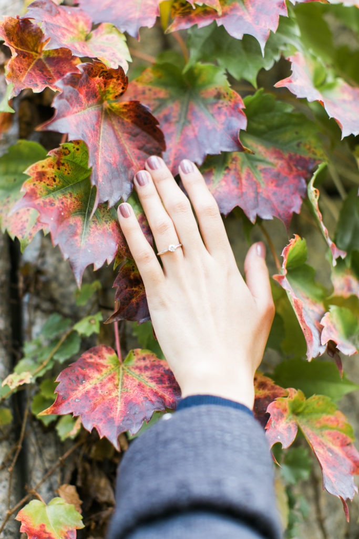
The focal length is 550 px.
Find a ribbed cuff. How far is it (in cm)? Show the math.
Location: (211, 401)
Opposite edges: (180, 400), (252, 410)
Span in the image = sqrt((252 - 180)^2 + (410 - 400)^2) = 73 px
True span: about 5.2 cm
Distance from the camera = focal length * true span / span in the image = 550 * 5.2 / 73 = 39.2 cm
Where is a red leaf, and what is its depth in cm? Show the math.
Location: (106, 127)
Opposite edges: (81, 66), (131, 189)
Span in the image = sqrt((131 - 81)^2 + (189 - 66)^2) = 133 px
True span: about 10.9 cm
Distance from the camera = focal length * true span / span in the image = 550 * 10.9 / 133 = 45.1 cm
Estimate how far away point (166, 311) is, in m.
0.448
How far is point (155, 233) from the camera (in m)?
0.462
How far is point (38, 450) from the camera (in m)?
0.576
